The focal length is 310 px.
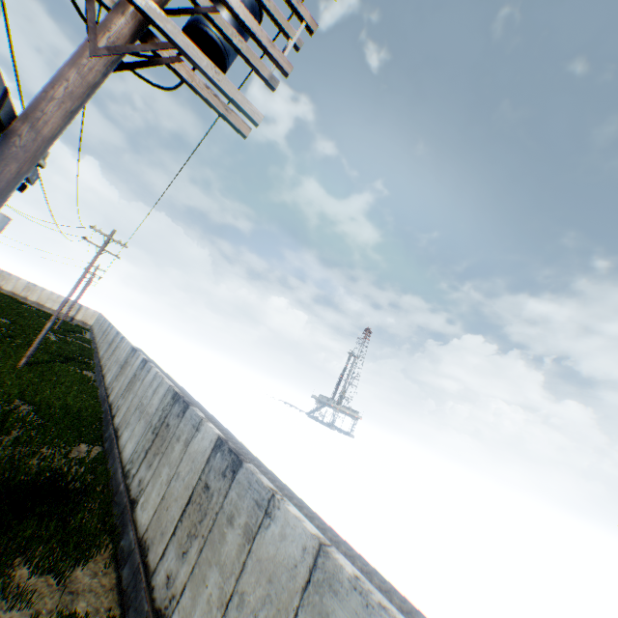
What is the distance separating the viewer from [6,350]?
20281mm

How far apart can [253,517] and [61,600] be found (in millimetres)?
4643

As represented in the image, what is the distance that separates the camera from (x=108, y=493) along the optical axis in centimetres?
963

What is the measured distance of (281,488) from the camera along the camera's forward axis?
18.5 meters

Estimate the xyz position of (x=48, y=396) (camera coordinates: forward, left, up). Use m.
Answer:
(15.29, 12.88, -4.32)

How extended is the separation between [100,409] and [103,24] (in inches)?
726

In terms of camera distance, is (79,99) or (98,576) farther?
(98,576)

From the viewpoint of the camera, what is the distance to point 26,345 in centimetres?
2331

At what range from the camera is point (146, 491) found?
813cm

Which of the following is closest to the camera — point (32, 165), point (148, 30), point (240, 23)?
point (32, 165)

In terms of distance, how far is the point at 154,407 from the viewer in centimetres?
1081

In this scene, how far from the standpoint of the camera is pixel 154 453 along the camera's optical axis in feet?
29.2

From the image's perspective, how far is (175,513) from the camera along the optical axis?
6.61 metres

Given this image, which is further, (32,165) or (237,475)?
(237,475)

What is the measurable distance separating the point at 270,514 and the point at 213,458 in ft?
7.78

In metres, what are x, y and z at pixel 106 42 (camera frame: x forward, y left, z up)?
(2.21, 1.45, 1.90)

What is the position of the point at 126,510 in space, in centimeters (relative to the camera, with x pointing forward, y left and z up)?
(831, 490, -542)

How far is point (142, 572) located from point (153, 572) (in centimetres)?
44

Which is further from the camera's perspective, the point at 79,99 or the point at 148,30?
the point at 148,30

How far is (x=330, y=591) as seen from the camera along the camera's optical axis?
3.51 metres

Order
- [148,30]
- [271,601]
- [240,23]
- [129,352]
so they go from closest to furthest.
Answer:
[148,30] → [240,23] → [271,601] → [129,352]

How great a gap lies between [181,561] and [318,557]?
348 cm

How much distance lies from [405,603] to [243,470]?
11312 mm
